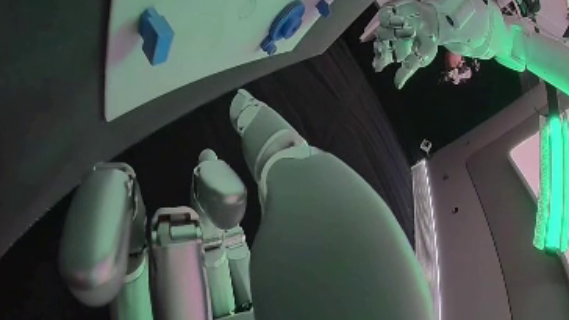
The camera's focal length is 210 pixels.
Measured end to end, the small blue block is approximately 1.2 inches.
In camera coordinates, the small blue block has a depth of 4.0 inches.
